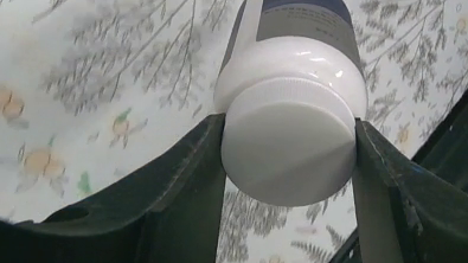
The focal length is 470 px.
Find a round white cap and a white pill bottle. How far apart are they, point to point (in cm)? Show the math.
Round white cap: pixel (288, 140), depth ~ 12.8 cm
White pill bottle: pixel (292, 85), depth ~ 12.7 cm
Gap across the image ~ 1.5 cm
Depth gap = 12.8 - 12.7 = 0.1 cm
Straight-line distance = sqrt(gap across the image**2 + depth gap**2) = sqrt(1.5**2 + 0.1**2) = 1.5 cm
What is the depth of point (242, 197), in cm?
29.2
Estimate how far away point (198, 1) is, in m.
0.26
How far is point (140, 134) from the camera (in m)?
0.26
